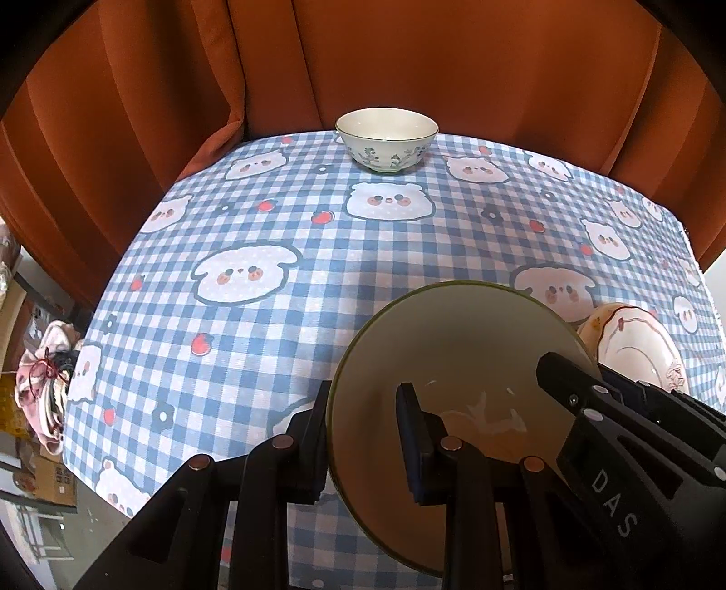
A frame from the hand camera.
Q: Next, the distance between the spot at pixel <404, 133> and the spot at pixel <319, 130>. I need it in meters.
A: About 0.178 meters apart.
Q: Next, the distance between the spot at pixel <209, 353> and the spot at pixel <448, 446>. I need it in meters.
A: About 0.213 meters apart.
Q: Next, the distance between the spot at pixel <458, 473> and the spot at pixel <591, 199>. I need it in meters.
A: About 0.525 meters apart.
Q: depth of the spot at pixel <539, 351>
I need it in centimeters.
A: About 11.9 centimeters from the camera.
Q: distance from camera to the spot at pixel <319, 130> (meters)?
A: Close to 0.406 meters.
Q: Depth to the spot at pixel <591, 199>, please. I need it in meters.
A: Its depth is about 0.337 meters.
